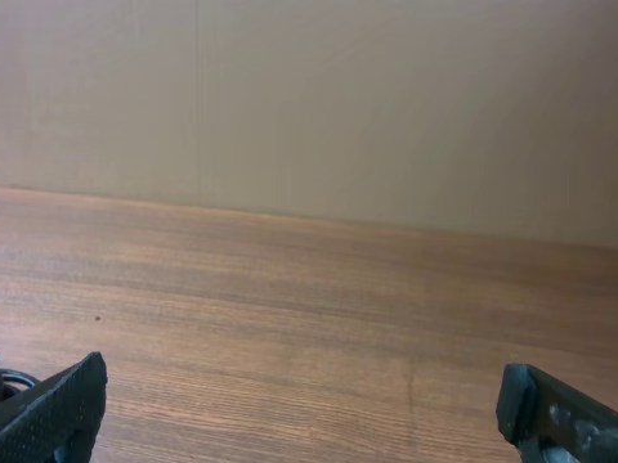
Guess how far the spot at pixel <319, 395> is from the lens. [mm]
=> 332 mm.
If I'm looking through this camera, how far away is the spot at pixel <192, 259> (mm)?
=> 508 mm.
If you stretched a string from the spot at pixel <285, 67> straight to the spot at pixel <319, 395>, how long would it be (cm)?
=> 41.8 cm.
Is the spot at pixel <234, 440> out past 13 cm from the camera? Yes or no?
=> Yes.
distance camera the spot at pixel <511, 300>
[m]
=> 0.473 m.
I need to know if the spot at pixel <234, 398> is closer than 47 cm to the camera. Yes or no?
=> Yes.
